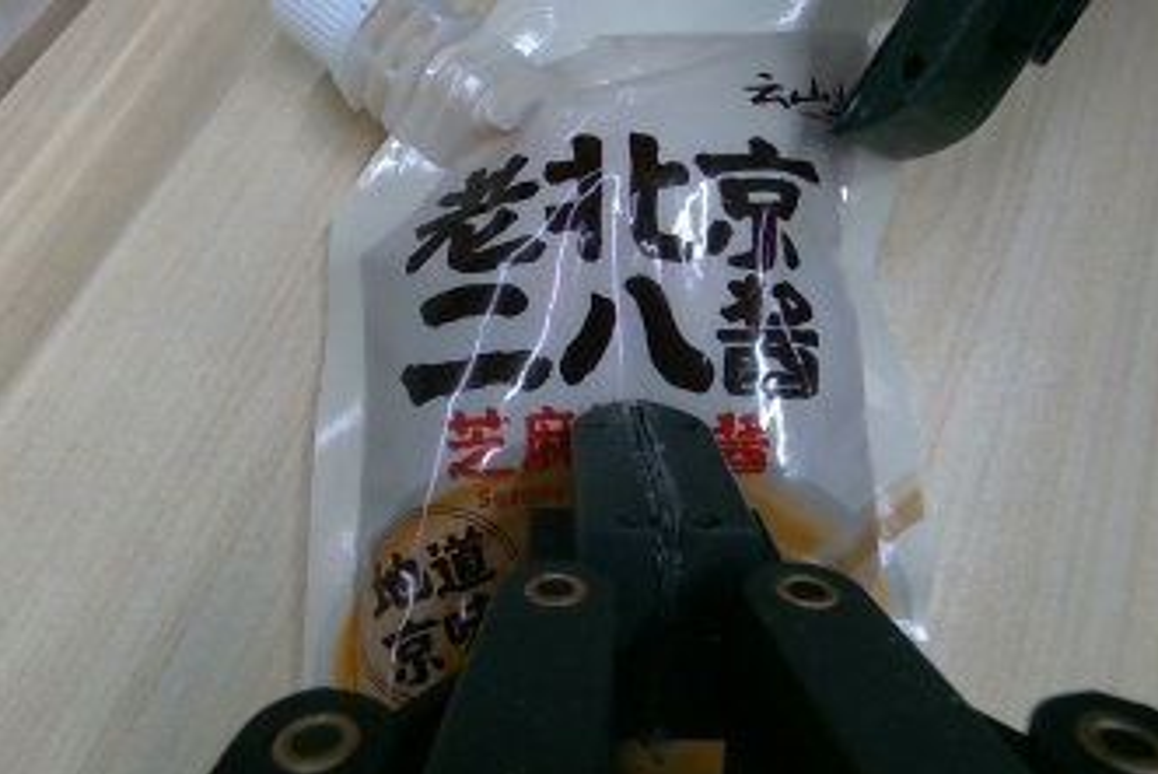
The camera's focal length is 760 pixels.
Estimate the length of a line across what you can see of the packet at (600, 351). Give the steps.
True size: about 9.2 cm
Opposite edges: (327, 351), (893, 351)
Apparent size = 893 - 327 = 566 px
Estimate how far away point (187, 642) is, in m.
0.103
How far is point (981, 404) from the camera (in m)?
0.126
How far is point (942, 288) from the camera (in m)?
0.132
